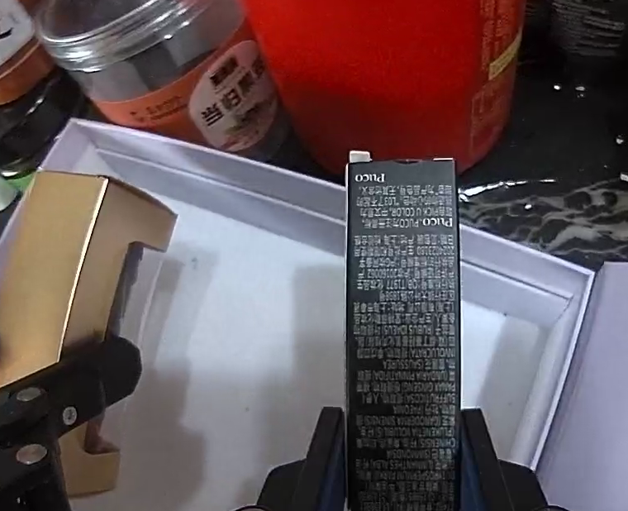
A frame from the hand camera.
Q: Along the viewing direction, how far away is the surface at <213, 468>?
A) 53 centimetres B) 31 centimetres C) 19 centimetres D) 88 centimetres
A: C)
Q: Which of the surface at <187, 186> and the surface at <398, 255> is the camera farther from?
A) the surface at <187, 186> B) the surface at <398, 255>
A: A)
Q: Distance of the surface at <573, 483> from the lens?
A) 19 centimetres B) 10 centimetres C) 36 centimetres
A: B)
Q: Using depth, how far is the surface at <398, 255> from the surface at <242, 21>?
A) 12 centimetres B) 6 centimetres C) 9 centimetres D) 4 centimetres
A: A)
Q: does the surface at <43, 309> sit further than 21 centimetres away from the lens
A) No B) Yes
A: A)
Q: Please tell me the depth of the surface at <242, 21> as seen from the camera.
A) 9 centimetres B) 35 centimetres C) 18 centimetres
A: C)
